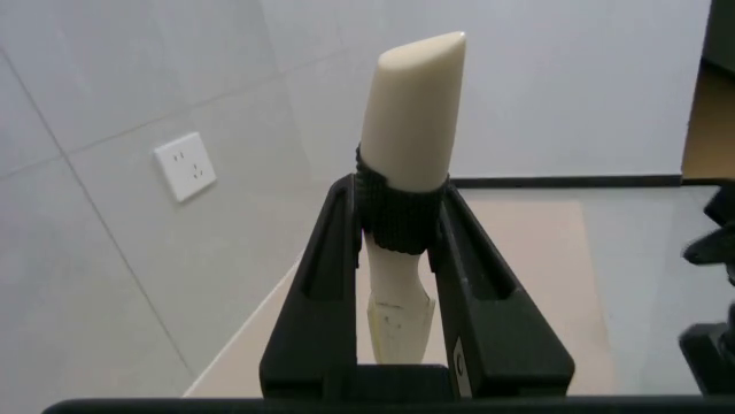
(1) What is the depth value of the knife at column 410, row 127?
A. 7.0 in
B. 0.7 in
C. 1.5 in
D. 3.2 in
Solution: D
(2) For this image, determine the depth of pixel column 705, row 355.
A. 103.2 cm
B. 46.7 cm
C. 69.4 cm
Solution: B
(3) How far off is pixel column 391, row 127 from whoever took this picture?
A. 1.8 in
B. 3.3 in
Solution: B
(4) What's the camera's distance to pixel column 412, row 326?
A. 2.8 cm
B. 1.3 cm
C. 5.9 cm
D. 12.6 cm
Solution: D
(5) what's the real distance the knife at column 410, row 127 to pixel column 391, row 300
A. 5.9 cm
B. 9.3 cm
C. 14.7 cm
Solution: A
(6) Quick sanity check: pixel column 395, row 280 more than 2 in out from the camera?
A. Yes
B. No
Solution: A
